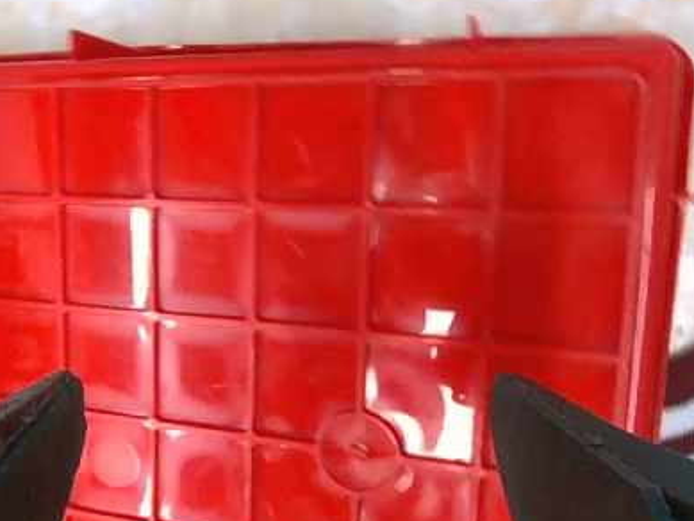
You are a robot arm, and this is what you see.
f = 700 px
> depth check: the spot at pixel 63,382 vs the spot at pixel 393,54, which is farther
spot at pixel 393,54
> Where along the depth axis is the spot at pixel 357,459, counting from the camera in centimeters? Number only.
23.2
> i need the depth for the grid at 280,388
In centimeters, please. Number only.
23.6
> Quick one: depth of the spot at pixel 243,222 in centimeters? Number only.
23.4
> camera to the spot at pixel 407,291 distance pls
In centimeters, please. Number only.
22.3
